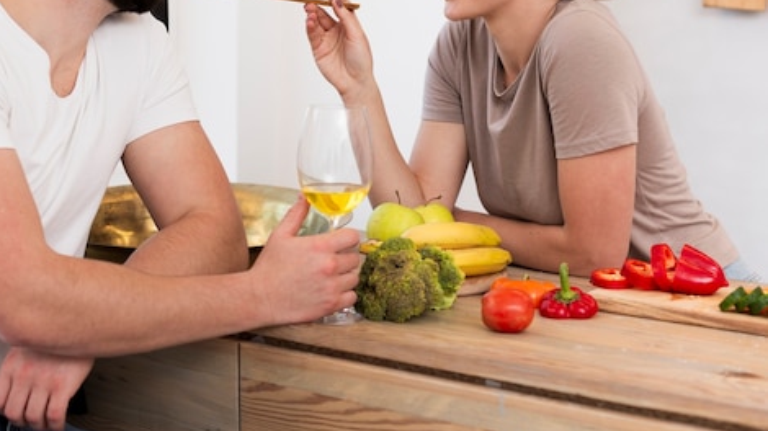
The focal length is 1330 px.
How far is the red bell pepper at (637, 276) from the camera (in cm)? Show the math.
Opposite edges: (622, 273), (654, 273)
Physical size ≈ 4.5 cm
Size in pixels = 654 - 622 = 32 px
Depth = focal length × physical size / size in pixels = 1330 × 4.5 / 32 = 187.0 cm
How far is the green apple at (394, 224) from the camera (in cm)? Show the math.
Opposite edges: (366, 232), (421, 216)
Physical size ≈ 9.0 cm
Size in pixels = √((421 - 366)² + (232 - 216)²) = 57 px
Depth = focal length × physical size / size in pixels = 1330 × 9.0 / 57 = 210.0 cm
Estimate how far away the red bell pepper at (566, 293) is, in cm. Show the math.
Opposite edges: (538, 306), (598, 306)
Physical size ≈ 8.1 cm
Size in pixels = 598 - 538 = 60 px
Depth = focal length × physical size / size in pixels = 1330 × 8.1 / 60 = 179.6 cm
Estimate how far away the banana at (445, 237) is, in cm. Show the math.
Opposite edges: (403, 237), (497, 233)
Physical size ≈ 14.0 cm
Size in pixels = √((497 - 403)² + (237 - 233)²) = 94 px
Depth = focal length × physical size / size in pixels = 1330 × 14.0 / 94 = 198.1 cm
